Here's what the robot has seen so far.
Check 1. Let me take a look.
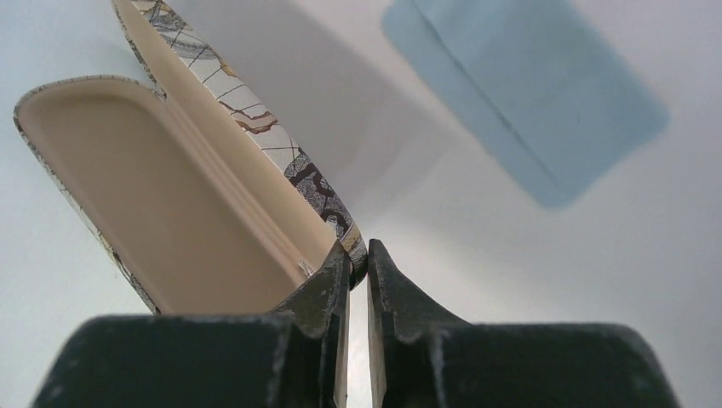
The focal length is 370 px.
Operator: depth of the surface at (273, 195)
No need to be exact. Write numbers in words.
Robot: six inches
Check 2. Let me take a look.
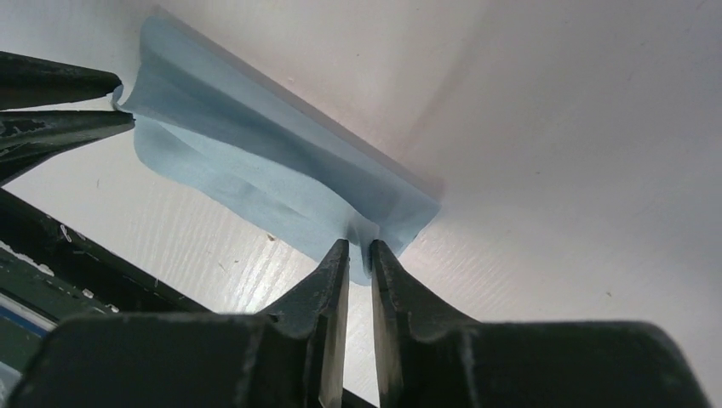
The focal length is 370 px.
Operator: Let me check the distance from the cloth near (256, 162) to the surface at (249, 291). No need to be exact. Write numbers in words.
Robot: three inches
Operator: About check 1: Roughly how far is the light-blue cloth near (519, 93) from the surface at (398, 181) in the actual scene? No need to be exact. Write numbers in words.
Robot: three inches
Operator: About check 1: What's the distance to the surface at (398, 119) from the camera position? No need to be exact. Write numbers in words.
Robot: eight inches
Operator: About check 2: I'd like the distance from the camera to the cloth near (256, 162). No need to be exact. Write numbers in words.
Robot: six inches
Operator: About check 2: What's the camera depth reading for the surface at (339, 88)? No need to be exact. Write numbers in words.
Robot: six inches
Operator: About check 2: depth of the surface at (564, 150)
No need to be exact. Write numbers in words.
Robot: five inches
